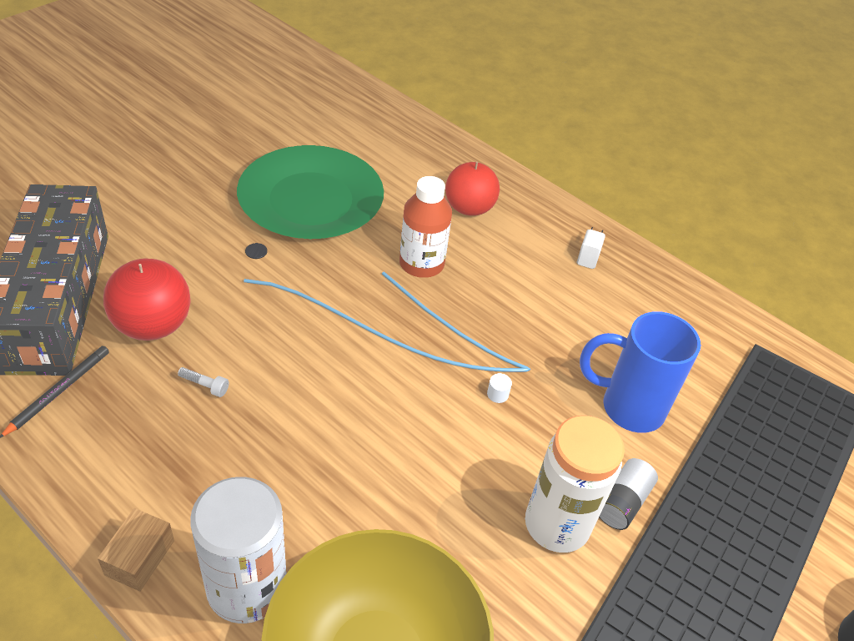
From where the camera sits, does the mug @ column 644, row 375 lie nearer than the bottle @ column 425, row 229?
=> Yes
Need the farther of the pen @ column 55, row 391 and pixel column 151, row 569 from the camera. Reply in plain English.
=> The pen @ column 55, row 391 is the farther one.
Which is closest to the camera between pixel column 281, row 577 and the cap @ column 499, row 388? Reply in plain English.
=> Going with pixel column 281, row 577.
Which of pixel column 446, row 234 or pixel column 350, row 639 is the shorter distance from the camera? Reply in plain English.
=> Pixel column 350, row 639 is nearer.
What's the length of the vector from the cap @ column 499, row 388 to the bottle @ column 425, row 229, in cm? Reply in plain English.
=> roughly 19.4 cm
